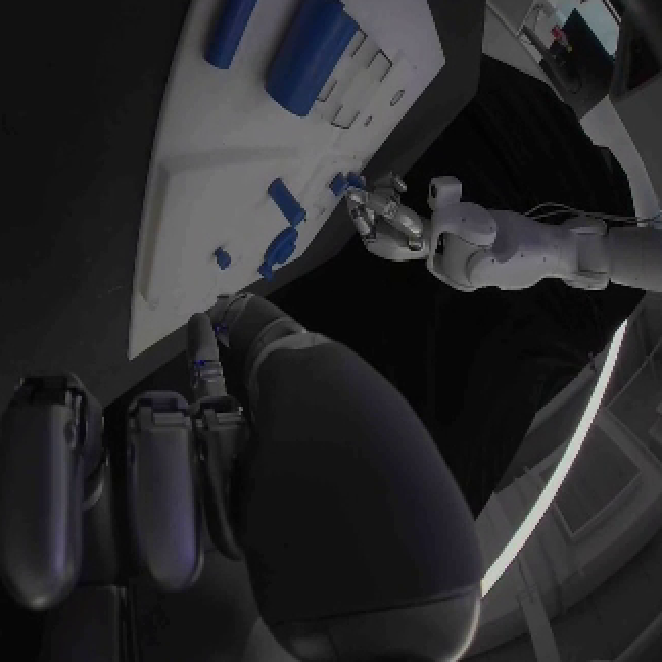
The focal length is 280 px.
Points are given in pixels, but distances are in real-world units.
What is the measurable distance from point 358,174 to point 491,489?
119.2 cm

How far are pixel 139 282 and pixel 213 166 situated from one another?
0.092 metres

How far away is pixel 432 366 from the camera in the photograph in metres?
0.964

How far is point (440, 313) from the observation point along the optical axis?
3.165 ft

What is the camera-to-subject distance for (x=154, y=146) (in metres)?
0.117

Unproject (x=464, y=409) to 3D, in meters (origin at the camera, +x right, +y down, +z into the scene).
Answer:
(0.522, 0.223, 0.994)

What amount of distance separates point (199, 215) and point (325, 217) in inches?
13.12

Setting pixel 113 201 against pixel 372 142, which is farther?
pixel 372 142

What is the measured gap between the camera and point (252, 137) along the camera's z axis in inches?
7.11

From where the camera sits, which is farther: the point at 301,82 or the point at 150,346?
the point at 150,346

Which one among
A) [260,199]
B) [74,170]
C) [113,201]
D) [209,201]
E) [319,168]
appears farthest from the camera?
[319,168]

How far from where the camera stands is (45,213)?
80 millimetres

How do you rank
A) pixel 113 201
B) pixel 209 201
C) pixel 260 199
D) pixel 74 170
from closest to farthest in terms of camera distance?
pixel 74 170
pixel 113 201
pixel 209 201
pixel 260 199

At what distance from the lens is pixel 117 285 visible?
0.539ft

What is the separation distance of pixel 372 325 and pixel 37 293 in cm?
90.2

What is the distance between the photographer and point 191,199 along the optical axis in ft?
0.510

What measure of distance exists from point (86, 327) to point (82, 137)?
13.5cm

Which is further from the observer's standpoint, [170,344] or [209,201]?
[170,344]

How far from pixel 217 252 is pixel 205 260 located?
13 mm

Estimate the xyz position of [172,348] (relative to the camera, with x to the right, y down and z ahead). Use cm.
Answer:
(-22.2, 1.5, 34.4)

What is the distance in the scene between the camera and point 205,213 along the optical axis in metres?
0.179

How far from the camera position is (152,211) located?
0.139 metres

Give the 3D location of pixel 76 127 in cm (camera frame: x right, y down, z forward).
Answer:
(-10.0, -7.6, 7.2)
